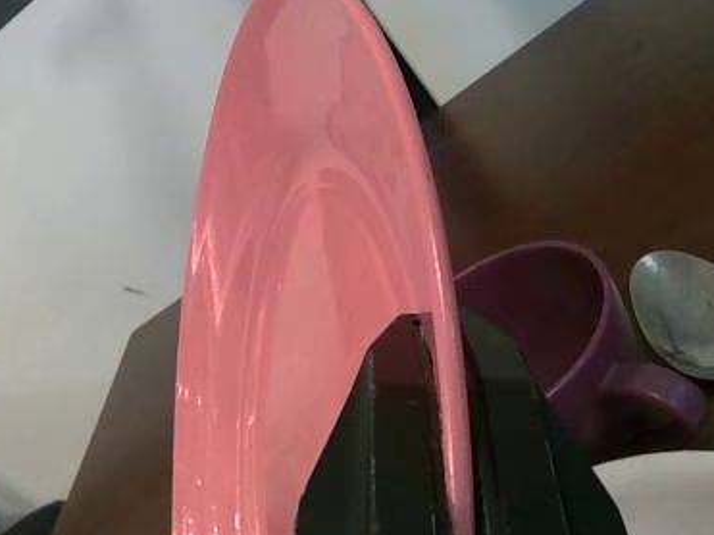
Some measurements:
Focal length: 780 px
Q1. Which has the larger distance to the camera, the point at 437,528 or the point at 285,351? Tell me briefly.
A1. The point at 285,351 is more distant.

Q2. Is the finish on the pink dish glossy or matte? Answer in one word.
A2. Glossy

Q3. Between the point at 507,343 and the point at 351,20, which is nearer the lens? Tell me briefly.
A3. Going with the point at 507,343.

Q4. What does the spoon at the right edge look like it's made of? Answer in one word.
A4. Metal

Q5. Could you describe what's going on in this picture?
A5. A glossy pink dish, seen tilted and close up, fills the middle of the view, with dark gripper fingers at its lower edge. To the right, a purple mug and a spoon rest on a dark brown surface. Large white areas fill the upper left, and part of another white object shows at the lower right.

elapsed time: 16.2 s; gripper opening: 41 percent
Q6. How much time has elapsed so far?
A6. 16.2 s

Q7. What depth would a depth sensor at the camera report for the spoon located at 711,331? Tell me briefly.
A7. Maybe 26.7 centimetres.

